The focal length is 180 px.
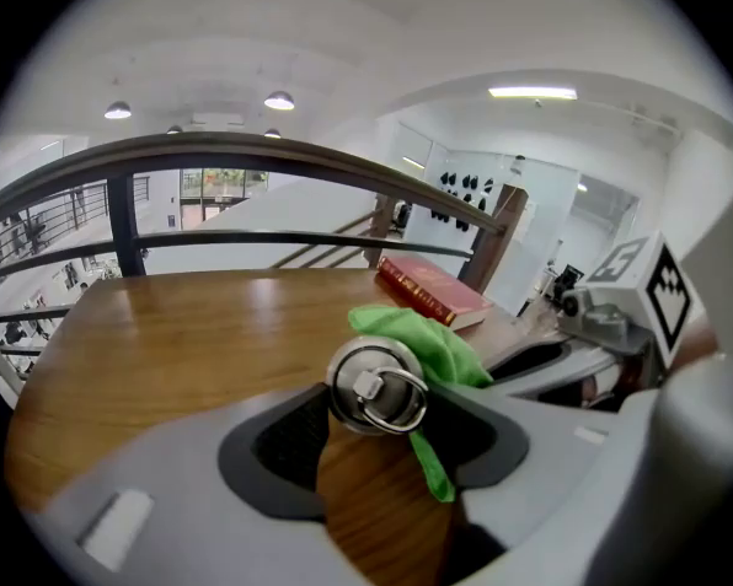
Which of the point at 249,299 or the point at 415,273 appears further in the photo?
the point at 415,273

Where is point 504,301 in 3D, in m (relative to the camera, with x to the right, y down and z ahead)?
(2.217, 0.139, 2.524)

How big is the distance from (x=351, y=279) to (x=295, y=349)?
241 millimetres

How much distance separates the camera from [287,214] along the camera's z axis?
5.682 feet

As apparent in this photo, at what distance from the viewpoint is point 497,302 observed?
2626 mm

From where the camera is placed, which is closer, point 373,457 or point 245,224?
point 373,457

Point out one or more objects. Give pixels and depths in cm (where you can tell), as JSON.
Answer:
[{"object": "green cloth", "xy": [424, 343]}, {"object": "metal drink container", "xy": [376, 386], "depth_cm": 7.6}]

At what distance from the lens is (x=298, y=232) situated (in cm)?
47.4

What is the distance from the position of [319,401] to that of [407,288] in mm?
357

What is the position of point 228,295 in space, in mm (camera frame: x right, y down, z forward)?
(-240, 4, 277)

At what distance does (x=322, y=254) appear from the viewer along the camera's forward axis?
6.554 ft

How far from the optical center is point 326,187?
69.89 inches

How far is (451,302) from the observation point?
0.35m

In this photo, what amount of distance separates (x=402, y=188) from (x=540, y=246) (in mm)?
2830

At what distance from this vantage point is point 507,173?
2168 millimetres

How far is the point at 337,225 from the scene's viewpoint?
2.03 m

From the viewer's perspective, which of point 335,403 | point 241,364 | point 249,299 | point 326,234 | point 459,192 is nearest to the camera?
point 335,403

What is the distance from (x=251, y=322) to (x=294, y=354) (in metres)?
0.09
